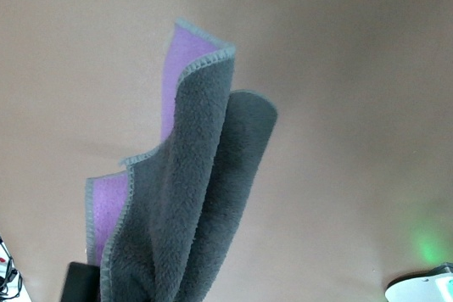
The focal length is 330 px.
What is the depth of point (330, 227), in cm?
61.3
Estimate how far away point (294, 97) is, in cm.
43.2
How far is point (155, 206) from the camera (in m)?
0.157
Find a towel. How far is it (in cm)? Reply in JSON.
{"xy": [163, 217], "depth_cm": 15.2}
